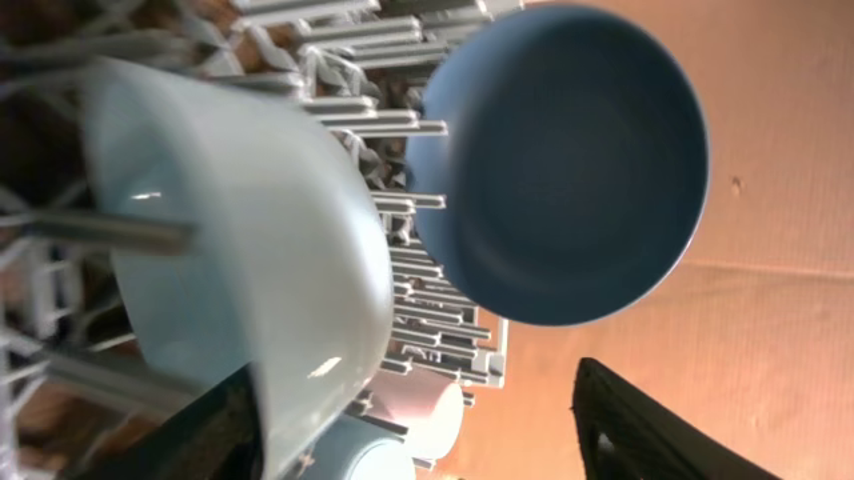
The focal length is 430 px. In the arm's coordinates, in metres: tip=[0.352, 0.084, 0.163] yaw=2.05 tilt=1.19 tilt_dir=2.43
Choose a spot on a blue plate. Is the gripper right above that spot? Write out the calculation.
Blue plate: at (567, 166)
Going straight down, the gripper lands at: (328, 377)
Gap right in the image: about 0.232 m
Gap up in the image: about 0.069 m
Image right, in the arm's axes = (cos(yaw), sin(yaw)) = (cos(2.05), sin(2.05)) = (-0.461, 0.887)
Image up, in the arm's axes = (-sin(yaw), cos(yaw)) = (-0.887, -0.461)
Move = gap right * image right + gap up * image up = 0.232 * (-0.461, 0.887) + 0.069 * (-0.887, -0.461) = (-0.168, 0.174) m
New position = tip + move = (0.352, 0.084) + (-0.168, 0.174) = (0.184, 0.258) m
Length of the move = sqrt((-0.168)^2 + 0.174^2) = 0.242 m
Lined up (within 0.02 m)? 0.242 >= 0.02, so no
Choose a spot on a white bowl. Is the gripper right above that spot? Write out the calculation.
White bowl: at (283, 268)
Going straight down, the gripper lands at: (328, 377)
Gap right in the image: about -0.006 m
Gap up in the image: about 0.027 m
Image right, in the arm's axes = (cos(yaw), sin(yaw)) = (cos(2.05), sin(2.05)) = (-0.461, 0.887)
Image up, in the arm's axes = (-sin(yaw), cos(yaw)) = (-0.887, -0.461)
Move = gap right * image right + gap up * image up = -0.006 * (-0.461, 0.887) + 0.027 * (-0.887, -0.461) = (-0.021, -0.018) m
New position = tip + move = (0.352, 0.084) + (-0.021, -0.018) = (0.331, 0.066) m
Length of the move = sqrt((-0.021)^2 + (-0.018)^2) = 0.028 m
Lined up (within 0.02 m)? 0.028 >= 0.02, so no
